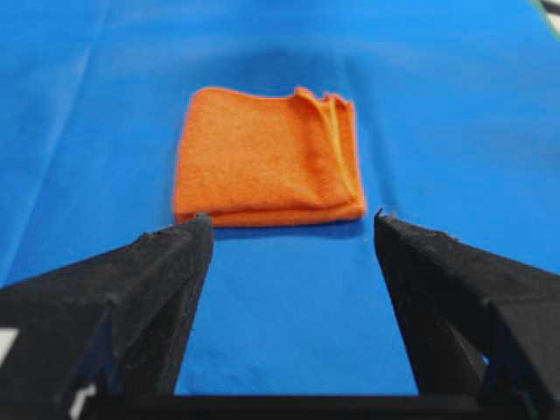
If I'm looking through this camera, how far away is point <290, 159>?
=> 17.8 inches
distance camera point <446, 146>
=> 19.0 inches
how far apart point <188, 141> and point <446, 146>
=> 8.7 inches
